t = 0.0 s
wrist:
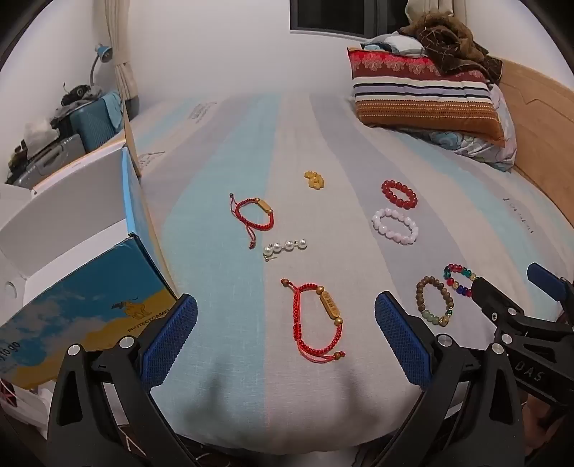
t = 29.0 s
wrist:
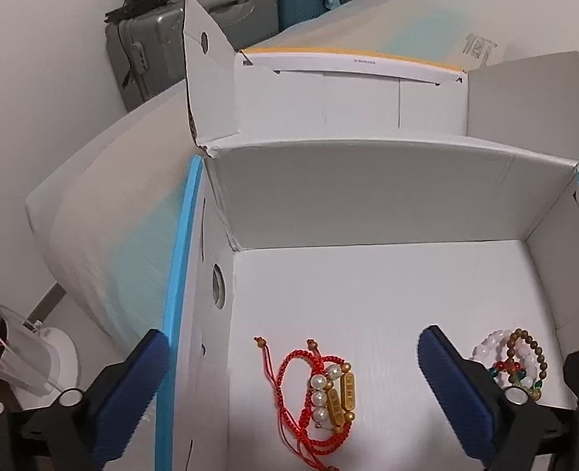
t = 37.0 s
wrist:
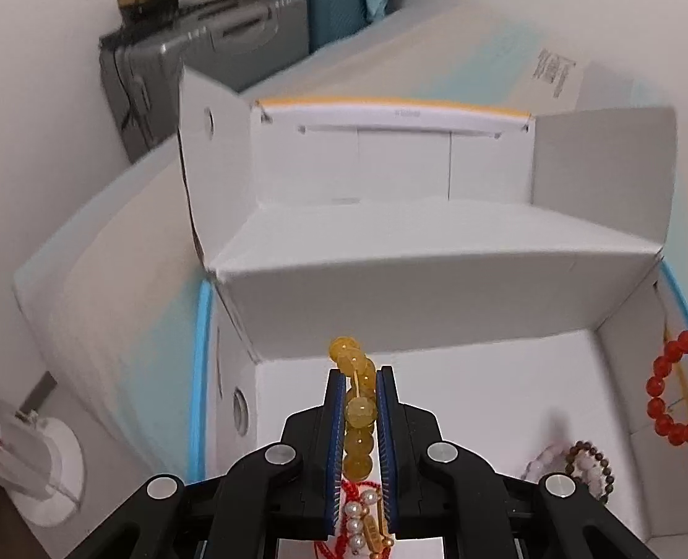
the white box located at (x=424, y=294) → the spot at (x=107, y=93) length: 841 mm.
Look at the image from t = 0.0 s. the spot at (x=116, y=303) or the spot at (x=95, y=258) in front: The spot at (x=95, y=258).
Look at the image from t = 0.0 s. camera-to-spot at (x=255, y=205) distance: 327 mm.
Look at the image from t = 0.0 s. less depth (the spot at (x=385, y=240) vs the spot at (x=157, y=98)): The spot at (x=385, y=240).
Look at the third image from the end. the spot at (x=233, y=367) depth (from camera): 166 mm.
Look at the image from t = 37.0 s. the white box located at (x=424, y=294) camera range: 244 mm.
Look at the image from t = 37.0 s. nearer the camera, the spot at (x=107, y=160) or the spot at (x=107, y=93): The spot at (x=107, y=93).
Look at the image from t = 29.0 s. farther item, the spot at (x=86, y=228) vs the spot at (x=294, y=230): The spot at (x=86, y=228).
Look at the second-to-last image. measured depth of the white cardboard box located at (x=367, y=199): 238 mm.
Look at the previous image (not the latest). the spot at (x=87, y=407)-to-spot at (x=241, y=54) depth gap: 308 mm.
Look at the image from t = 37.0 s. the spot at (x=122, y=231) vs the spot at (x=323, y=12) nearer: The spot at (x=122, y=231).
